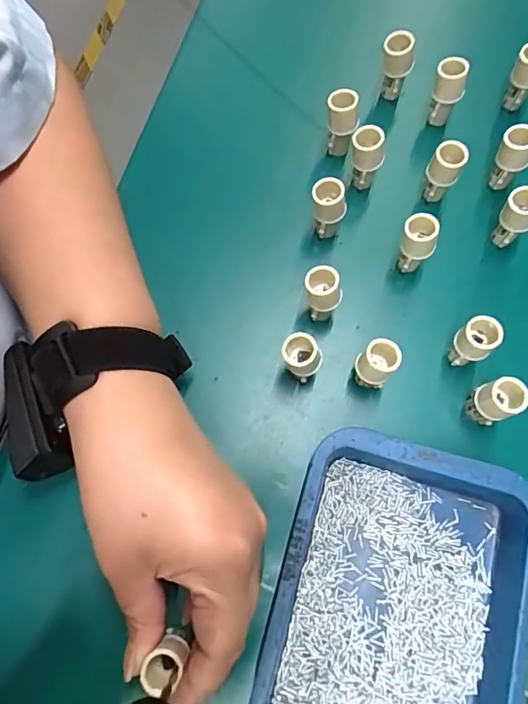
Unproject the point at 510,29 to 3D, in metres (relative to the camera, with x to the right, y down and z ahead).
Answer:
(0.253, -0.331, 0.486)

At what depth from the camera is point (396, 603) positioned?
0.803 ft

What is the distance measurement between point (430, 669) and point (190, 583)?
0.134 meters

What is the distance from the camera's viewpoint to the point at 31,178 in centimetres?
23.4

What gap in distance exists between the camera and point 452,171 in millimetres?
282

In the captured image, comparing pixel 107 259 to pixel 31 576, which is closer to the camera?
pixel 107 259

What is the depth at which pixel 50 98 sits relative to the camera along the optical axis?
0.241 meters

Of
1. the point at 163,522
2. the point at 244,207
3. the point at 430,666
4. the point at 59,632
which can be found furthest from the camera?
the point at 244,207

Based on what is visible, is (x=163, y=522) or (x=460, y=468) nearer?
(x=163, y=522)

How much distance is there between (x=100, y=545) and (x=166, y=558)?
33 millimetres

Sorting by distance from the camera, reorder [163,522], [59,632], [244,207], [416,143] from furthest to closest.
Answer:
[244,207] → [416,143] → [59,632] → [163,522]

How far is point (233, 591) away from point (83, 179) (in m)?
0.213

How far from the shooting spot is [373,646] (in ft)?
0.786

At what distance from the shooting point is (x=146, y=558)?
0.200 m

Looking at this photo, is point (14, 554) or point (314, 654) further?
point (14, 554)

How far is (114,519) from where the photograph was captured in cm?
19.9

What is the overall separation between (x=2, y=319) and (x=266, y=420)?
0.178 meters

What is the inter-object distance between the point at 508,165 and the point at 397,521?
0.223 m

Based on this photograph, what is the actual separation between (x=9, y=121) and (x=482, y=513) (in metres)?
0.310

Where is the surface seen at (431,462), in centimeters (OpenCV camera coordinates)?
(8.8, 5.8, 24.7)

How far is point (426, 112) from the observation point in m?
0.326

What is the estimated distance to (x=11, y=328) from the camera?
302 millimetres

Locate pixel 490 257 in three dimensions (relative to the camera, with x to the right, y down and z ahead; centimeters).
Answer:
(14.7, -6.2, 30.8)
